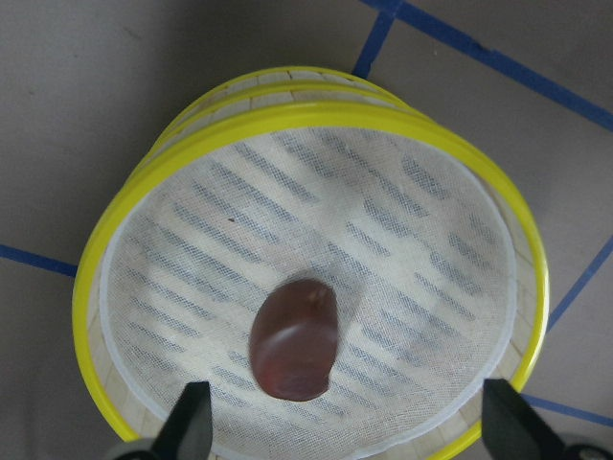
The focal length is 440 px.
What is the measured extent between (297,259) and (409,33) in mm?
153

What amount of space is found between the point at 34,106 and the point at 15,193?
2.32 inches

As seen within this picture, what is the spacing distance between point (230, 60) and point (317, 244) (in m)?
0.124

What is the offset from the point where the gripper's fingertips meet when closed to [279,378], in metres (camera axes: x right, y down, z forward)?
(-0.027, 0.015, 0.059)

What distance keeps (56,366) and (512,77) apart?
0.387 meters

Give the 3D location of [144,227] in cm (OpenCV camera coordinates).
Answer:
(-7.5, -0.1, 20.0)

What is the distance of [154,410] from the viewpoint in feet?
0.814

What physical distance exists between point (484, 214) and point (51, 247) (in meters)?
0.274

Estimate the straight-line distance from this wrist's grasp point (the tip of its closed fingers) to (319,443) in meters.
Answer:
0.138

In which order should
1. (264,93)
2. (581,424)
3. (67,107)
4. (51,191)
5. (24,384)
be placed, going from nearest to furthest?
(264,93) → (67,107) → (51,191) → (24,384) → (581,424)

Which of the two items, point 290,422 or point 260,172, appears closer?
point 260,172

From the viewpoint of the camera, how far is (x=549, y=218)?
1.083ft

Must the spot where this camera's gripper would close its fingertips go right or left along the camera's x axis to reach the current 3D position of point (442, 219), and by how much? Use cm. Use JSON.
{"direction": "right", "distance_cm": 5.4}

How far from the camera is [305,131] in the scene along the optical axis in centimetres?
19.4

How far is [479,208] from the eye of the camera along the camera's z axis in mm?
216

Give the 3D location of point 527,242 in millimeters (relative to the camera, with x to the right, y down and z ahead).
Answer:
(97, 6, 199)

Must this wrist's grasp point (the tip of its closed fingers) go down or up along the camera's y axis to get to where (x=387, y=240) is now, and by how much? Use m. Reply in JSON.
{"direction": "up", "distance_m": 0.053}

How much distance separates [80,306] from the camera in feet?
0.603

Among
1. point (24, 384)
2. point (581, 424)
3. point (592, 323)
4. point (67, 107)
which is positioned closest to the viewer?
point (67, 107)

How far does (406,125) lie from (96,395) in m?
0.185

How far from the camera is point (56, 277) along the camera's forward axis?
30.8cm

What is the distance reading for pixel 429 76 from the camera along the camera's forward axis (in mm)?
276

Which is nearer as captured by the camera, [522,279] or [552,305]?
[522,279]

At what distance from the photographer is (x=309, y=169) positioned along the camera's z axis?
0.666 feet

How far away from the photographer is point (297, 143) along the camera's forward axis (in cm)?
19.7

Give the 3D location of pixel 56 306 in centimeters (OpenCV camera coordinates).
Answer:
(-18.3, 5.5, 31.8)

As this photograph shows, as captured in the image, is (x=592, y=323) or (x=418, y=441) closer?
(x=418, y=441)
